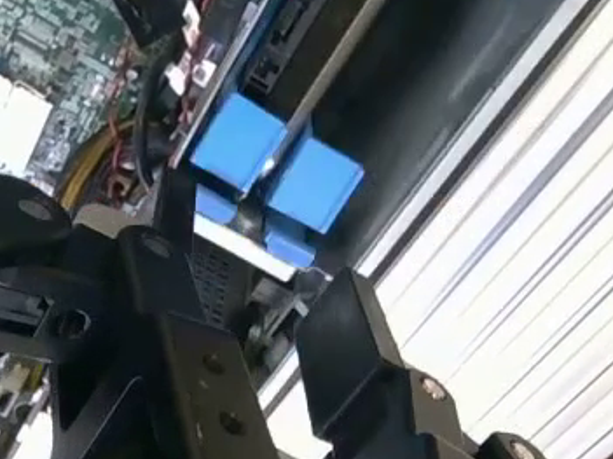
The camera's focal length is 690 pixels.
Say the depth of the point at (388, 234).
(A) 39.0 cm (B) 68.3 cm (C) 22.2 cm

(C)

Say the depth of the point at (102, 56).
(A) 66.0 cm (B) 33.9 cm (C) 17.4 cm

(B)

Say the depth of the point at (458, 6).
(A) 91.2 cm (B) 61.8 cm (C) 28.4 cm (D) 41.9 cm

(C)

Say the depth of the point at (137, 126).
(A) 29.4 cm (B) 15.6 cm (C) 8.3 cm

(A)

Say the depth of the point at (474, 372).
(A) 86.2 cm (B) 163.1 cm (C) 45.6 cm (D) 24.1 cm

(C)

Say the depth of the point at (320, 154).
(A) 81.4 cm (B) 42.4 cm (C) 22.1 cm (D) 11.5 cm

(C)

